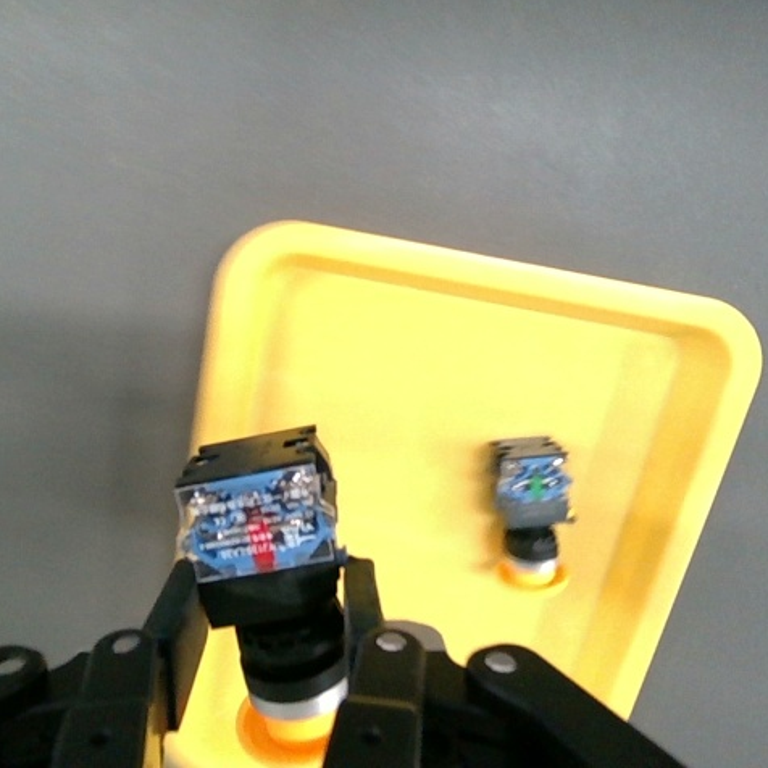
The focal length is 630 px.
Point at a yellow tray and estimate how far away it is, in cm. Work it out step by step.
Pixel: (420, 352)
Opposite edges: (206, 355), (704, 519)
Size in the image = √((704 − 206)² + (519 − 355)²) = 524 px
True size ≈ 26.8 cm
Depth = focal length × true size ÷ size in the image = 630 × 26.8 ÷ 524 = 32.2 cm
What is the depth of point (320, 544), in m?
0.145
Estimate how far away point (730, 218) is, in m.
0.308
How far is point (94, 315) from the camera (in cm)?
33.1
